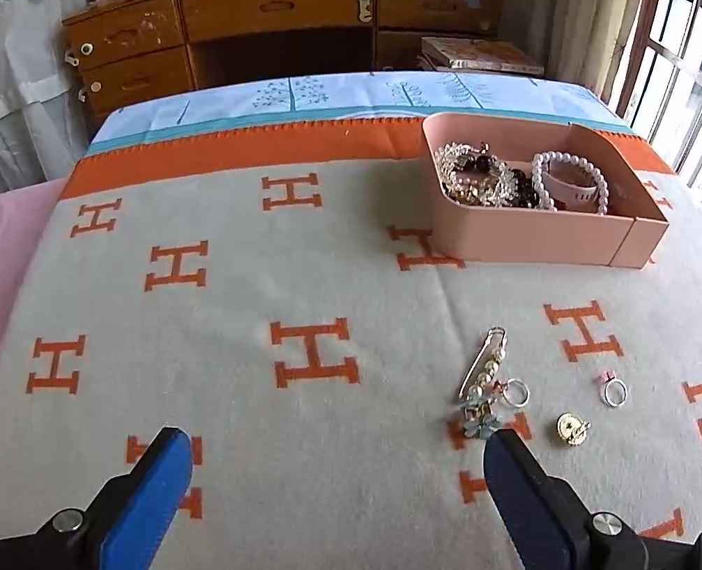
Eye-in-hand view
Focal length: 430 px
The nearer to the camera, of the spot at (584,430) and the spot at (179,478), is the spot at (179,478).
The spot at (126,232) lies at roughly 30.8 centimeters from the camera.
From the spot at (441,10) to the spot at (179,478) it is 118.6 centimeters.
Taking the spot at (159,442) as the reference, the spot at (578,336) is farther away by 14.9 centimeters.
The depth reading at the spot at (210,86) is 112.6 centimeters.
